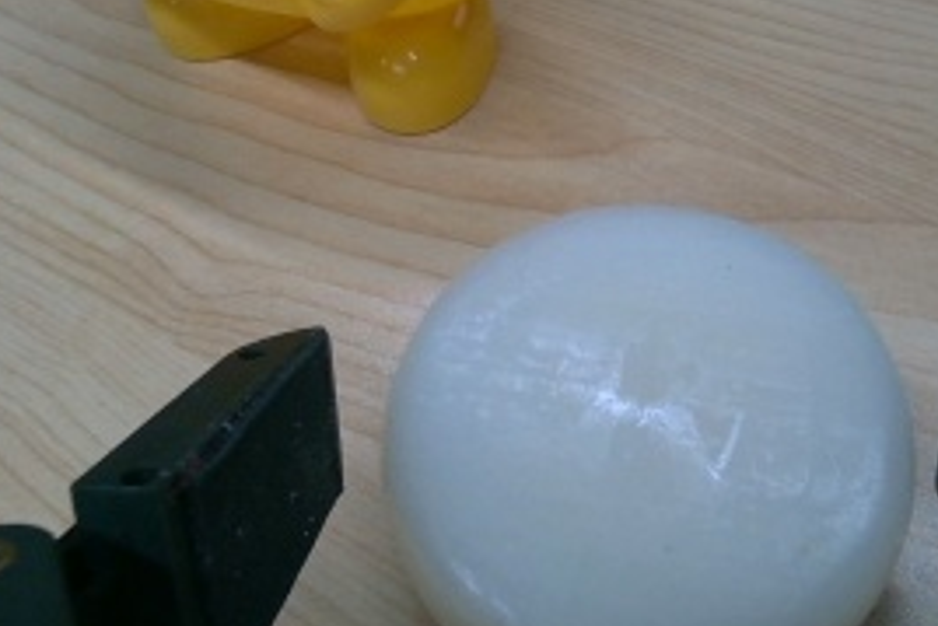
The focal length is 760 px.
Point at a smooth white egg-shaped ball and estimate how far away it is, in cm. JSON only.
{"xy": [652, 424], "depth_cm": 8.8}
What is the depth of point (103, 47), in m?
0.187
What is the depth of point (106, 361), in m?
0.139
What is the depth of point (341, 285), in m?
0.145
